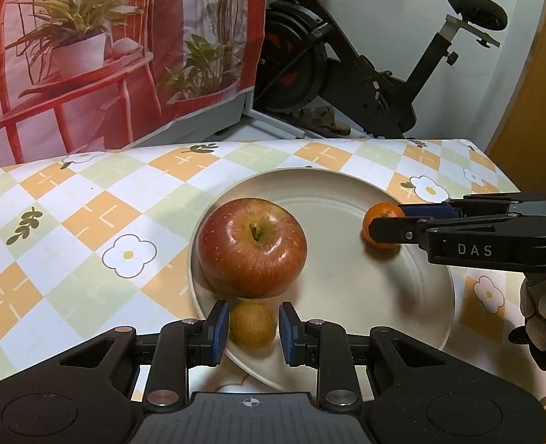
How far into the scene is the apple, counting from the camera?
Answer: Looking through the camera, the apple is about 16.4 centimeters away.
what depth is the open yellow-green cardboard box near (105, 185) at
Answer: I can't see the open yellow-green cardboard box here.
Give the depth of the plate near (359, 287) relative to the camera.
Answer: The distance from the camera to the plate near (359, 287) comes out to 21.8 centimeters.
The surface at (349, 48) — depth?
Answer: The estimated depth of the surface at (349, 48) from the camera is 96.8 centimeters.
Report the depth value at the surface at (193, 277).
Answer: The surface at (193, 277) sits 17.9 centimeters from the camera.
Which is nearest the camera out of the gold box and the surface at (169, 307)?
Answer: I can't spot any gold box.
